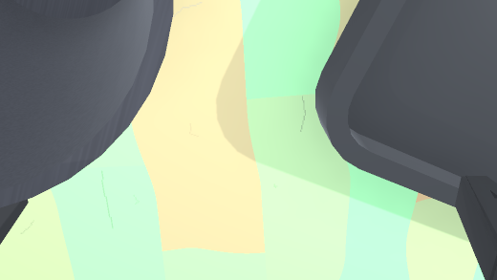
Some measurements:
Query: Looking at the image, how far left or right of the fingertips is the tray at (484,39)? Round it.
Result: 8 centimeters right
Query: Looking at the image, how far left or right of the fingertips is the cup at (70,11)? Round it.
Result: 6 centimeters left
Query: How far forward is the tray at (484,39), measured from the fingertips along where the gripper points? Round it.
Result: around 9 centimeters
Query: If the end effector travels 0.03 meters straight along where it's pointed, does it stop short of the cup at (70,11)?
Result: yes
